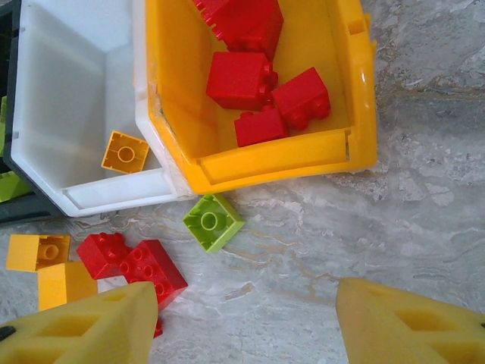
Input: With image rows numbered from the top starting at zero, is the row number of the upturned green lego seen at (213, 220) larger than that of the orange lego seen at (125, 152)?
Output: yes
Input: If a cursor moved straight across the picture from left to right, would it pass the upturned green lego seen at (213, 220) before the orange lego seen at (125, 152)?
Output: no
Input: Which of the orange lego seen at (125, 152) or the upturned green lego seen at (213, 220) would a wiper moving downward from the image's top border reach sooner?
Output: the orange lego
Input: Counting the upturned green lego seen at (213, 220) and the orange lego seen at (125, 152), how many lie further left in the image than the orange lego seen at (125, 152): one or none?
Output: none
